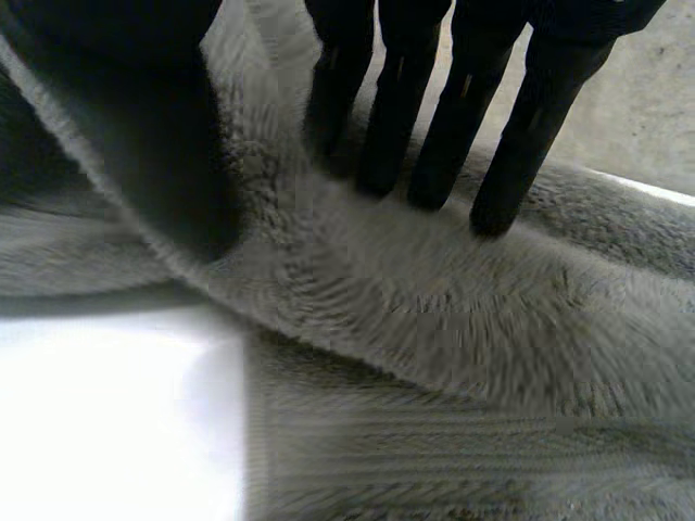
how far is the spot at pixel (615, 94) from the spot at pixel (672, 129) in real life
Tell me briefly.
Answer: Roughly 80 millimeters in a straight line.
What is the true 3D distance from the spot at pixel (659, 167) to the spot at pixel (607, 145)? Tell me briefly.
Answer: ~67 millimeters
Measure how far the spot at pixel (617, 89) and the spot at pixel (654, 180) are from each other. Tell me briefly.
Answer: Estimated: 127 millimeters.
